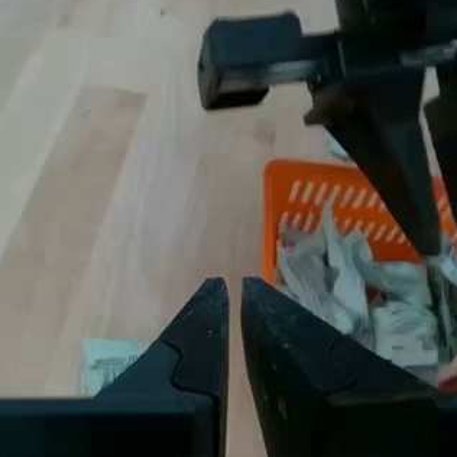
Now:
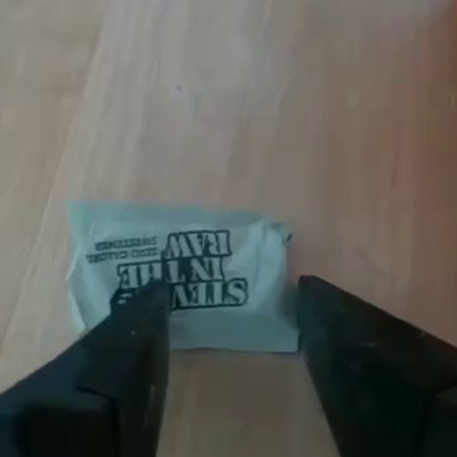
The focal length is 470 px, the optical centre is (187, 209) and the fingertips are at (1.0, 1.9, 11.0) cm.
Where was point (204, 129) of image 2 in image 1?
[146, 302]
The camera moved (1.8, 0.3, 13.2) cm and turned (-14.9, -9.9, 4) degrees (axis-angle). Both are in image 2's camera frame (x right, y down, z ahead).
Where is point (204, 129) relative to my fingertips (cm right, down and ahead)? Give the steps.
Match in image 1: (146, 302)
Lens distortion: small
Without the rotation = (146, 302) rotated by (14.9, 9.9, -4) degrees = (230, 178)
Parallax in y = 178 - 129 = 49 px
Pixels from centre = 178 - 209 = -31 px
Depth = (focal length * move down - pixels from centre * move ahead) / parallax = (470 * 0.3 - (-31) * 13.2) / 49 = (141 - (-409.2)) / 49 = 550.2 / 49 = 11.2 cm
Right of the camera = (x - centre x) * depth / focal length = (204 - 187) * 11.2 / 470 = 0.4 cm
Down from the camera = (y - centre y) * depth / focal length = (129 - 209) * 11.2 / 470 = -1.9 cm
Offset = (right, down, depth) - fingertips = (0.4, -1.9, 11.2) - (1.0, 1.9, 11.0) = (-0.6, -3.8, 0.2) cm
Is that point where the fingertips would close? no
